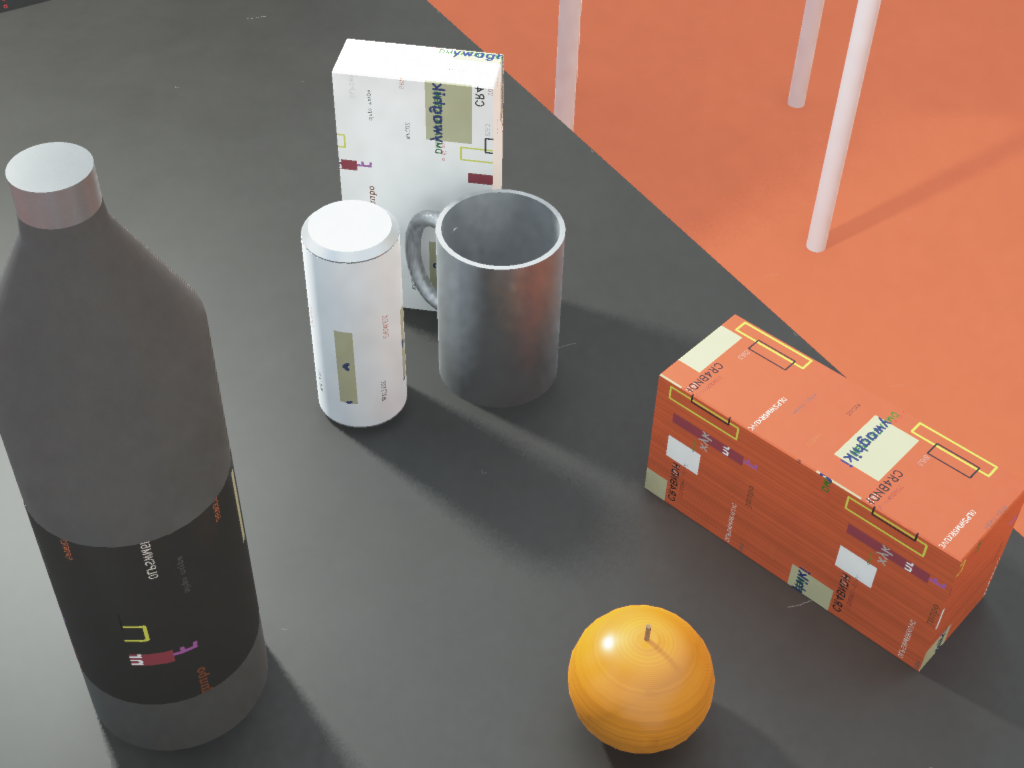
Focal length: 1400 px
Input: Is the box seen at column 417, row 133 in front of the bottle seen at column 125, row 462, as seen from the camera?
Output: No.
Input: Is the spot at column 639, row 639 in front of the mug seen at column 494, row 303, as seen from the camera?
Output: Yes.
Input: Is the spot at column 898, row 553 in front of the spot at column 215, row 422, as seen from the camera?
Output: No.
